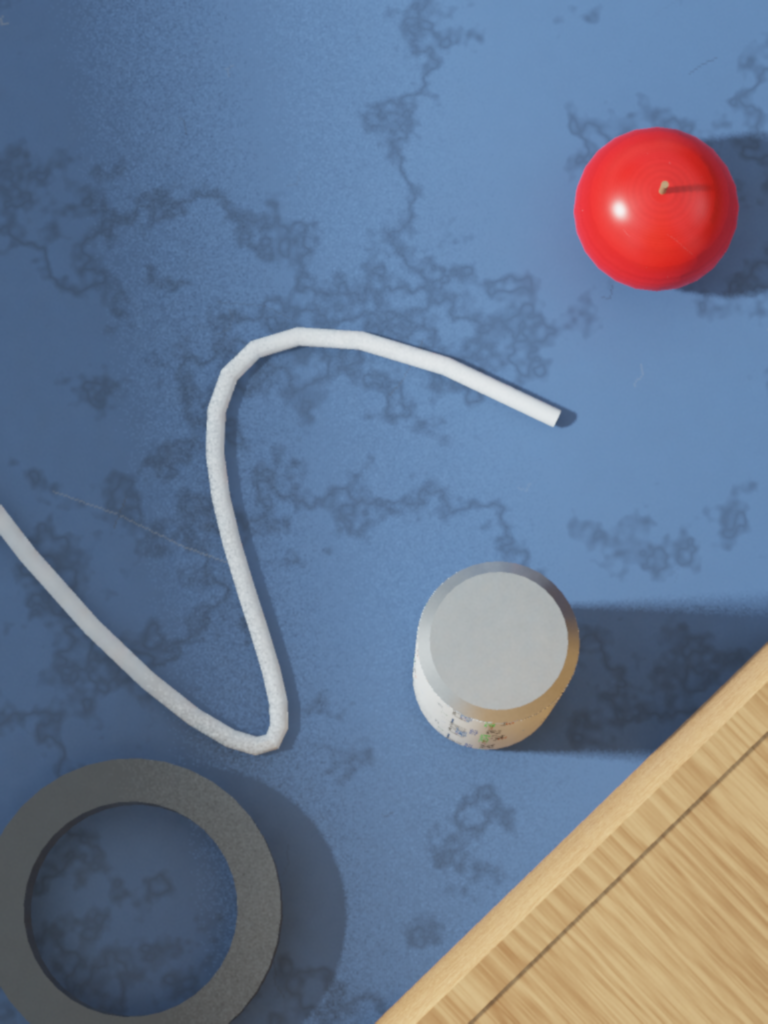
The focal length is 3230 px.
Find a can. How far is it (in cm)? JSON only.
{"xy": [494, 654], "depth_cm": 104.9}
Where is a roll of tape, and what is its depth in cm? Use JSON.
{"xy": [147, 790], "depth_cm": 115.2}
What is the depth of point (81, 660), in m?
1.183
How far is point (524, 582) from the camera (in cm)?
105.2
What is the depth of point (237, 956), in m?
1.144
